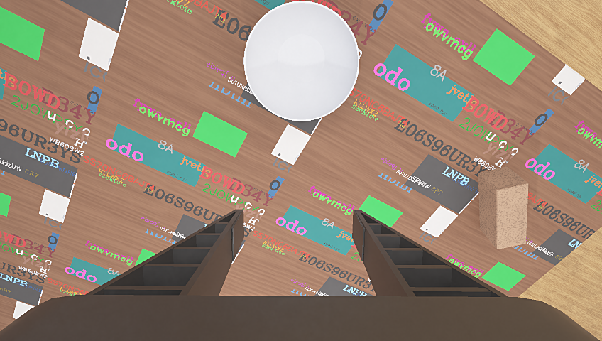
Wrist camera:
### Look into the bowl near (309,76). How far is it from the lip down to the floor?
37 millimetres

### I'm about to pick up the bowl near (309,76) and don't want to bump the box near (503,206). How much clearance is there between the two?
194 millimetres

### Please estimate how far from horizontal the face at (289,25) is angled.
40 degrees

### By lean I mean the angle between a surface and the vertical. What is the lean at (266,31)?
39 degrees

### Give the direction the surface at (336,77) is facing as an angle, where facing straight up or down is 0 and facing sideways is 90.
45 degrees

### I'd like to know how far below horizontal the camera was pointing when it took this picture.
63 degrees

